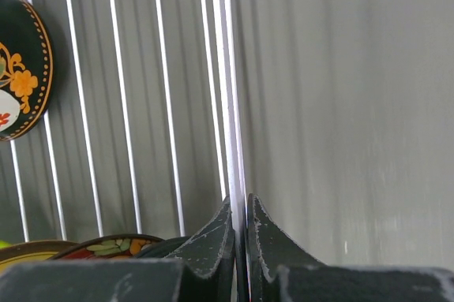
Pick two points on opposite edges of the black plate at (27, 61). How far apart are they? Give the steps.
Physical size ~ 8.3 cm
Edges: (26, 2), (26, 132)
Apparent size = 132 - 2 = 130 px
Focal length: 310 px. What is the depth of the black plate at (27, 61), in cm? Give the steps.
Depth = focal length * physical size / apparent size = 310 * 8.3 / 130 = 19.8 cm
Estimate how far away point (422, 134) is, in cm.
19.5
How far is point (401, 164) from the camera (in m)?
0.199
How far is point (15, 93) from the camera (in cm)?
18.9
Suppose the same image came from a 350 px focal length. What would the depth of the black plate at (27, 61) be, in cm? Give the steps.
Depth = focal length * physical size / apparent size = 350 * 8.3 / 130 = 22.3 cm
